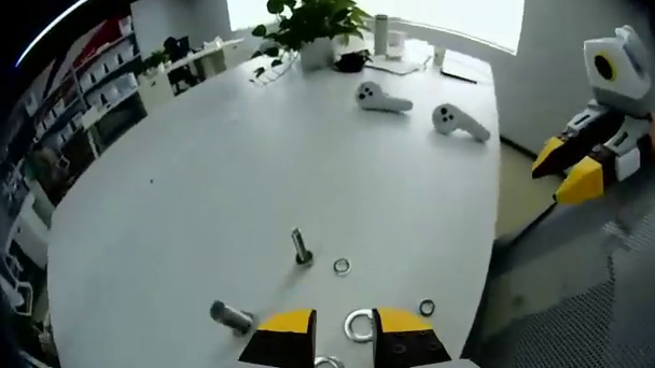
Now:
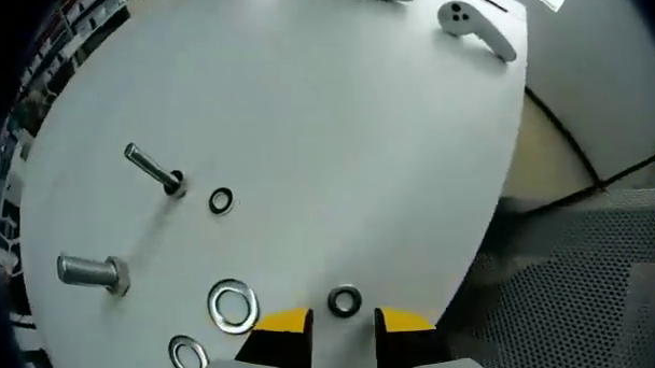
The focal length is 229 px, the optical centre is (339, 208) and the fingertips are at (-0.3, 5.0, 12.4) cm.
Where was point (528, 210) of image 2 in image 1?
[515, 237]
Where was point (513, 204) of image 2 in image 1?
[504, 239]
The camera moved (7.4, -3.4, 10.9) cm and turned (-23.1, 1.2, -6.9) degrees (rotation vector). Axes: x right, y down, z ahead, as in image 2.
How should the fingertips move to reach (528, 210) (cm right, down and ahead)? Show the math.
Same point in image 1: (515, 237)
Lens distortion: too large to triangulate
Estimated depth ≈ 13.4 cm
Right of the camera ≈ 14.8 cm
Down from the camera ≈ 0.1 cm
Offset = (right, down, depth) - fingertips = (14.8, 0.1, 13.4) - (-0.3, 5.0, 12.4) = (15.1, -4.9, 1.0) cm
Would closing now pinch that exact spot? no
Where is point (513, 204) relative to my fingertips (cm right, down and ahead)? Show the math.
Same point in image 1: (504, 239)
Lens distortion: too large to triangulate
Estimated depth ≈ 15.2 cm
Right of the camera ≈ 14.6 cm
Down from the camera ≈ -0.3 cm
Offset = (right, down, depth) - fingertips = (14.6, -0.3, 15.2) - (-0.3, 5.0, 12.4) = (14.9, -5.3, 2.8) cm
Would closing now pinch that exact spot? no
